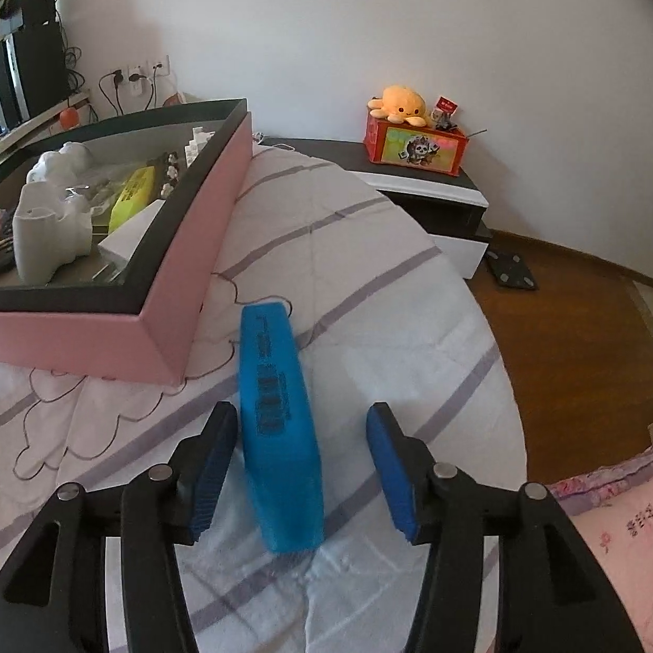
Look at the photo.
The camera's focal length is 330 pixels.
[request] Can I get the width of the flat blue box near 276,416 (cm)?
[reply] approximately 2.5 cm
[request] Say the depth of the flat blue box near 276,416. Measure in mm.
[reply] approximately 105 mm
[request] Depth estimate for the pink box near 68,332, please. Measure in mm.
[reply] approximately 102 mm
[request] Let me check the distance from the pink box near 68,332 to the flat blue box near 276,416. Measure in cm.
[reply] approximately 8.6 cm
